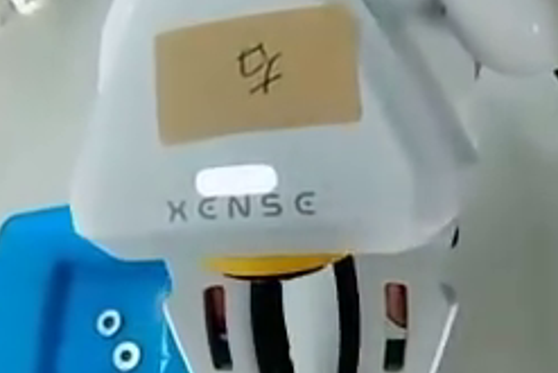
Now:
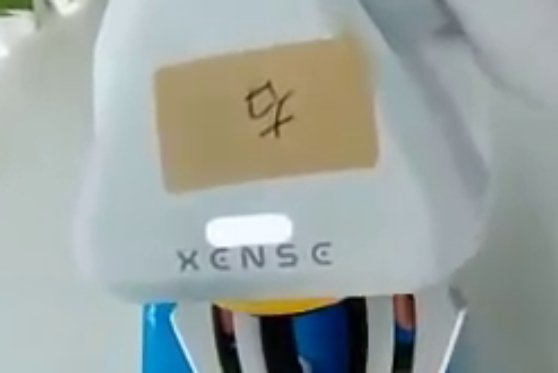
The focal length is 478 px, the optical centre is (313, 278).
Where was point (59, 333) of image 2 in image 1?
out of view
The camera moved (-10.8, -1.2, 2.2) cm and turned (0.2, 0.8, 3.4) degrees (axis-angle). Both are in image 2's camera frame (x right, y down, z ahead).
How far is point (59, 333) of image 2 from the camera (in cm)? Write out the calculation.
In image 1: out of view, so can't triangulate
Depth by eye ~ 25.4 cm
